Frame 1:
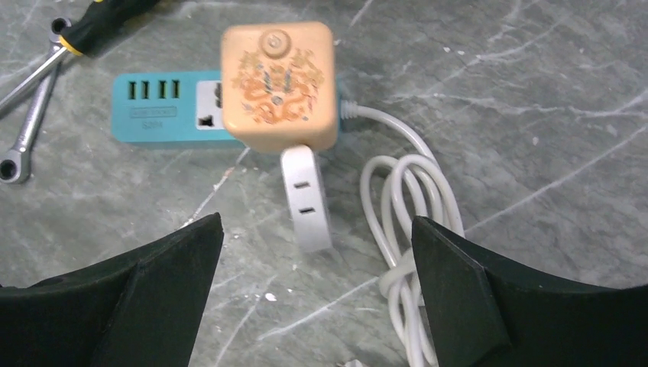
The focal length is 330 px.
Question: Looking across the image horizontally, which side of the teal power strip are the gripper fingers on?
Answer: right

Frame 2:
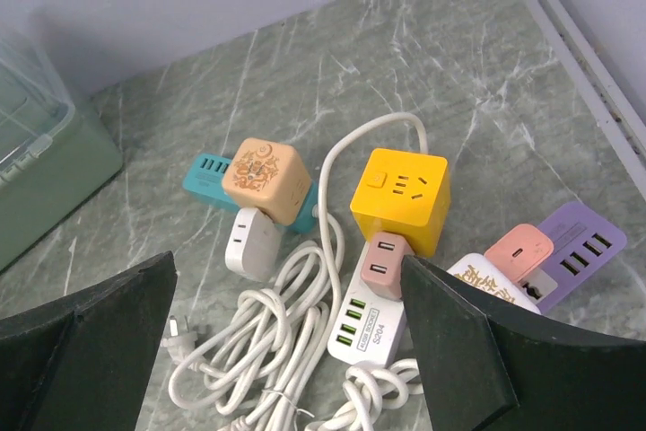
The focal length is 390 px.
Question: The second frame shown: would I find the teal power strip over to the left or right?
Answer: left

